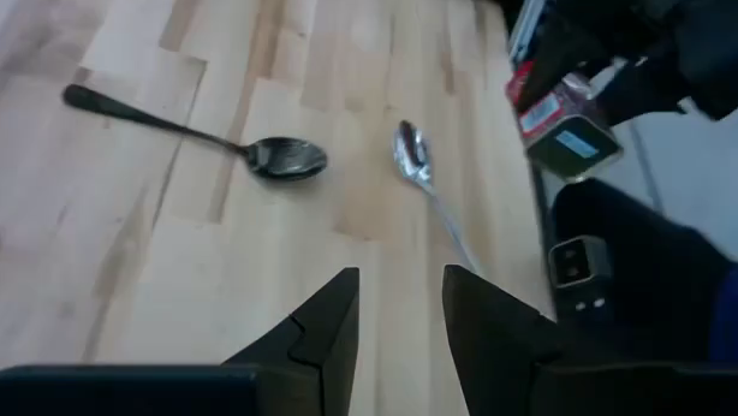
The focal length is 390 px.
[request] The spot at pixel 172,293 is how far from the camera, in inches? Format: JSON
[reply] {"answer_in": 10.4}
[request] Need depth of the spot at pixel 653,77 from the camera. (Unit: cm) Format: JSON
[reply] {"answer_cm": 29.5}
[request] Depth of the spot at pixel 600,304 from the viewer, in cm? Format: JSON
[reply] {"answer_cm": 35.1}
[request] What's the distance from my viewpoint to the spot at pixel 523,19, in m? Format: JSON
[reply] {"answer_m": 0.547}
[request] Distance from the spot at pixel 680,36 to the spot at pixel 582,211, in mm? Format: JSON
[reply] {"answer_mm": 241}
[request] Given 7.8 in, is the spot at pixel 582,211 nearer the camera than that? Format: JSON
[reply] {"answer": false}
